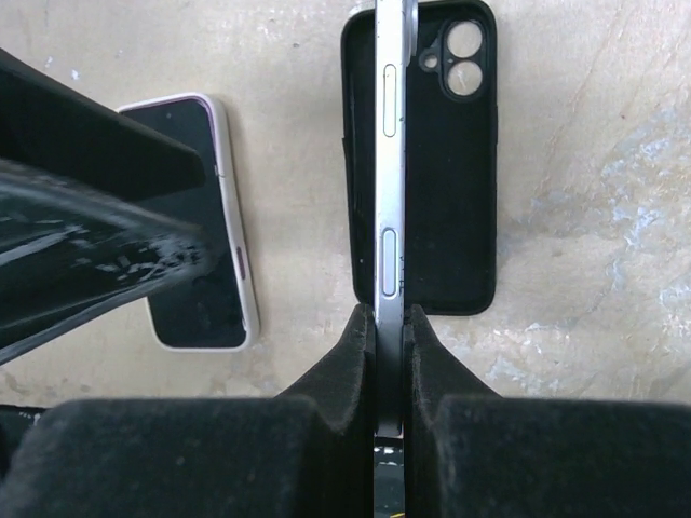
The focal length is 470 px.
(1) I need to know if the spot at (107,85) is closer than 70 cm to the camera.
Solution: Yes.
(2) Which is farther from the spot the photo was taken from, the spot at (75,449) or the spot at (82,389)?
Solution: The spot at (82,389).
(3) Estimate, in the real 3D scene, the distance from the spot at (321,46) to the spot at (82,389).
Solution: 29.7 cm.
(4) Tell me the depth offset from the spot at (545,104) to the spot at (284,55).
Solution: 4.5 cm.
(5) Where along the depth axis is the spot at (321,46), counting from the camera?
Solution: 24.9 cm.
(6) Need depth of the spot at (523,134) from the camera.
Solution: 21.9 cm.
(7) Any idea how far the spot at (523,134) is from the spot at (75,449)?
Solution: 22.5 cm.
